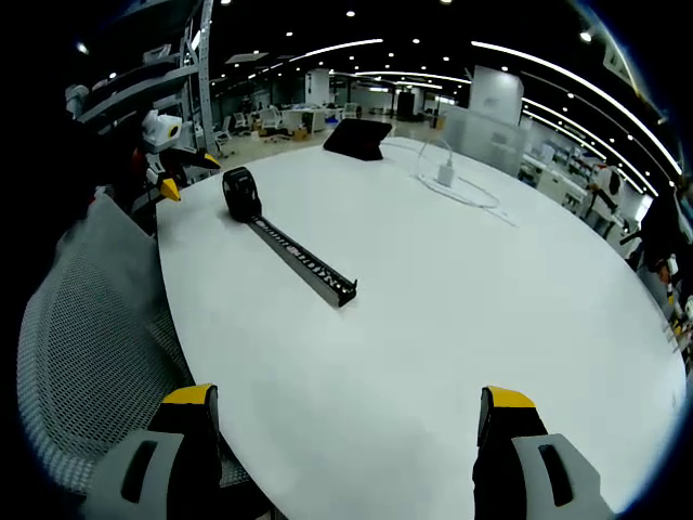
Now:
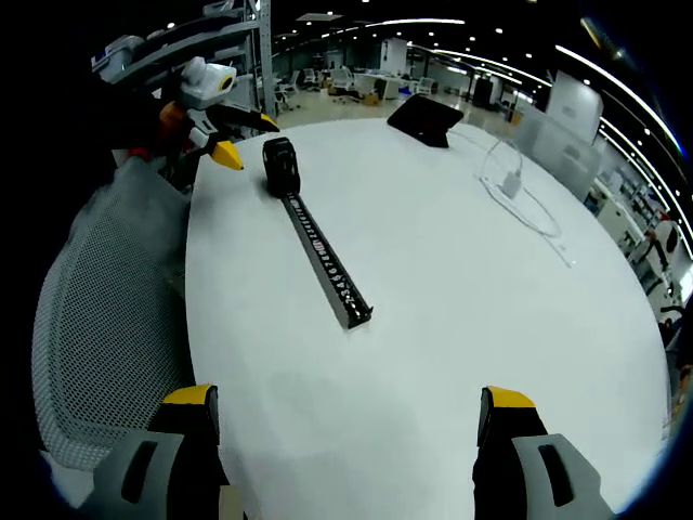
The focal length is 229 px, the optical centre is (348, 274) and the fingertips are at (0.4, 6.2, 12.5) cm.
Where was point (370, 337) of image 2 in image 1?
[359, 309]
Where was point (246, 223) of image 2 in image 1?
[217, 247]
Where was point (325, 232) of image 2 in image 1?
[295, 239]
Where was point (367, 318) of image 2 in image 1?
[353, 293]
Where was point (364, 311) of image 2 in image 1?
[349, 287]
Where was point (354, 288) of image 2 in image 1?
[335, 273]
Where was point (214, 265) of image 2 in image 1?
[196, 285]
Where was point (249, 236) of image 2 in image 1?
[224, 256]
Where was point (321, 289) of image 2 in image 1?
[303, 281]
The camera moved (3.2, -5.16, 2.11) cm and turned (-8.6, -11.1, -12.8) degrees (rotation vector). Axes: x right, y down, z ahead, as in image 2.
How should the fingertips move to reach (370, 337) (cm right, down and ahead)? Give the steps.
In image 1: (359, 309)
Lens distortion: small
Corrected for the turn = (359, 309) rotated by (8.6, 11.1, 12.8) degrees = (399, 282)
Disparity in y = 282 - 337 = -55 px
Pixels from centre = 282 - 274 = 8 px
Depth = (focal length × move down - pixels from centre × move ahead) / disparity = (229 × (-5.16) - 8 × 2.11) / (-55) = (-1181.64 - 16.88) / (-55) = -1198.52 / (-55) = 21.8 cm
Right of the camera = (x - centre x) × depth / focal length = (370 - 348) × 21.8 / 229 = 2.1 cm
Down from the camera = (y - centre y) × depth / focal length = (337 - 274) × 21.8 / 229 = 6.0 cm
Offset = (right, down, depth) - fingertips = (2.1, 6.0, 21.8) - (0.4, 6.2, 12.5) = (1.7, -0.2, 9.3) cm
Is that point where the fingertips would close? no
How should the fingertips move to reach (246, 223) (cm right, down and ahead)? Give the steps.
In image 1: (217, 247)
Lens distortion: too large to triangulate
Depth by eye ≈ 30.2 cm
Right of the camera ≈ -14.8 cm
Down from the camera ≈ -7.4 cm
Offset = (right, down, depth) - fingertips = (-14.8, -7.4, 30.2) - (0.4, 6.2, 12.5) = (-15.2, -13.6, 17.7) cm
Is that point where the fingertips would close? no
